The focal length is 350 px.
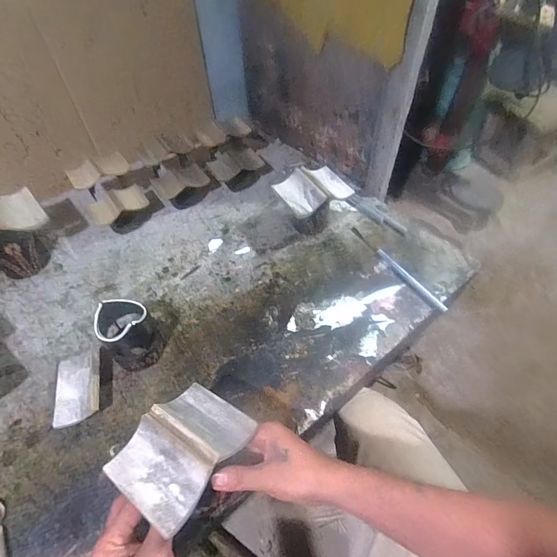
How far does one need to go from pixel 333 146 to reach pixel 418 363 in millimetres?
670

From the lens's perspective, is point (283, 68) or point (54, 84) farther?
point (283, 68)

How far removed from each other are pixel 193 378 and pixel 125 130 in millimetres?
628

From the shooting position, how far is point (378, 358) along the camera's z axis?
527mm

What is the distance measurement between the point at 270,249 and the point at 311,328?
190 millimetres

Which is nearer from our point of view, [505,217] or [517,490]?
[517,490]

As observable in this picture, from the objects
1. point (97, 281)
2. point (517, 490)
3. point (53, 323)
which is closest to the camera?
point (53, 323)

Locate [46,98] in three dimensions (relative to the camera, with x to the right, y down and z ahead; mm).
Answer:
(-462, -357, 686)

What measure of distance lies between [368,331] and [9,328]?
0.588 meters

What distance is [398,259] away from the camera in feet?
2.143

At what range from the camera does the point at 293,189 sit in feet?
2.108

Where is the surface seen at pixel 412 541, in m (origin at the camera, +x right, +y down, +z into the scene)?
(0.124, 0.243, 0.319)

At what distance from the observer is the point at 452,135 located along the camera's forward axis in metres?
1.005

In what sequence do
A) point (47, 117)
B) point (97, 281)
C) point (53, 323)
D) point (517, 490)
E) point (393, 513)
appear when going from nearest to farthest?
point (393, 513) < point (53, 323) < point (97, 281) < point (47, 117) < point (517, 490)

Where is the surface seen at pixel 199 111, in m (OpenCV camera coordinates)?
(-0.205, -0.434, 0.897)

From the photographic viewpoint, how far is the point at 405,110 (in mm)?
631

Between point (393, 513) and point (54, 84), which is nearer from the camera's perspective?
point (393, 513)

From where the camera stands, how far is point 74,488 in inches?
16.36

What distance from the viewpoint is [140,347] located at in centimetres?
53.1

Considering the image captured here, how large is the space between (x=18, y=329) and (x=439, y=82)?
3.756 feet

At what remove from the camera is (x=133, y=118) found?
0.815 m

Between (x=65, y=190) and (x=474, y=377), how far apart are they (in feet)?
3.806

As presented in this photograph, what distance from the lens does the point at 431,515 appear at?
318 millimetres
